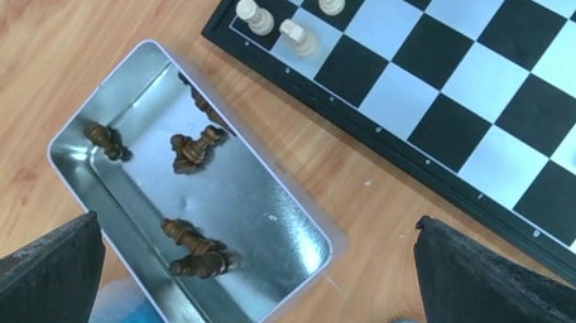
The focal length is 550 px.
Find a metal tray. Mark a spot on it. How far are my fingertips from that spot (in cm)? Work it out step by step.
Where the fingertips would meet: pixel (258, 226), depth ≈ 14.9 cm
Metal tray: pixel (287, 235), depth ≈ 36.9 cm
Ahead = object depth - fingertip depth = 36.9 - 14.9 = 22.0 cm
Right of the fingertips ≈ 1.7 cm
Down from the fingertips ≈ 3.2 cm
Straight-line distance = √(ahead² + right² + down²) = √(22.0² + 1.7² + 3.2²) = 22.3 cm
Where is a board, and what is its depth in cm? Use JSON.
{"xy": [541, 44], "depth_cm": 30.8}
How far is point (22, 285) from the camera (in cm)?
9.7
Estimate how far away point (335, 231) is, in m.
0.341
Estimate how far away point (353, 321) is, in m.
0.353
